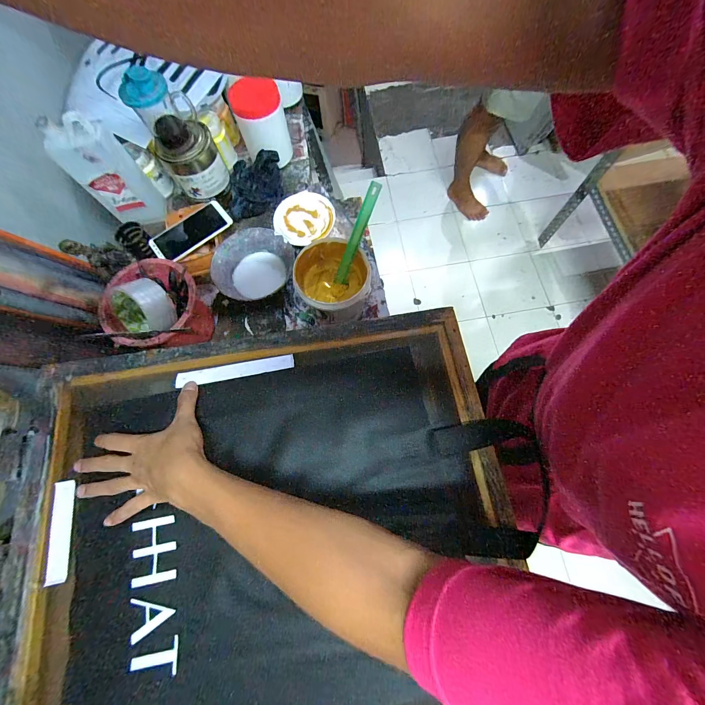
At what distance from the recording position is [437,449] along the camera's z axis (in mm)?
394

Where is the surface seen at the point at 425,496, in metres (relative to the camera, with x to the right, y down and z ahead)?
(0.089, 0.176, 0.377)

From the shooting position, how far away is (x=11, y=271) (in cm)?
46.6

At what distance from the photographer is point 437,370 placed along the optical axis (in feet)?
1.416

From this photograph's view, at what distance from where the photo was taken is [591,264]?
4.786 feet

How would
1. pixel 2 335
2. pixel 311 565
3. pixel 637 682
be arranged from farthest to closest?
pixel 2 335, pixel 311 565, pixel 637 682

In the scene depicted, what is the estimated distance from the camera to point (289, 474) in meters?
0.381

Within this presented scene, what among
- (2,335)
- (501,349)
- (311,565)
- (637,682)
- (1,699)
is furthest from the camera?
(501,349)

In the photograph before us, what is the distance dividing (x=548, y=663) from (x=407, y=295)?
4.637 ft

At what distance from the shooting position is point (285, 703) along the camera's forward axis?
316 millimetres

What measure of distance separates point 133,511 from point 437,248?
60.02 inches

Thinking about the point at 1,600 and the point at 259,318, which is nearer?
the point at 1,600

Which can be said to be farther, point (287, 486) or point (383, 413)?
point (383, 413)

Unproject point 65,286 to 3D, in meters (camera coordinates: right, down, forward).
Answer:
(-0.488, -0.113, 0.523)

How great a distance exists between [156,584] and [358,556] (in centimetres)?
27.5

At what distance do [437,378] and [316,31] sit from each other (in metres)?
0.385

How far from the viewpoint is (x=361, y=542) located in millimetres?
242

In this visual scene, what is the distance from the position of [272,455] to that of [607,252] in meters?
1.773

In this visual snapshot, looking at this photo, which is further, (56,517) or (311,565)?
(56,517)

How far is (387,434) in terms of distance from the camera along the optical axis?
405 mm

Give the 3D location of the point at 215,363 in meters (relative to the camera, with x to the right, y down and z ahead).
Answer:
(-0.193, 0.016, 0.435)

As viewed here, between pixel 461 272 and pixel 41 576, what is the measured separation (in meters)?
1.606

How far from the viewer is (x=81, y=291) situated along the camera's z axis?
1.776 ft
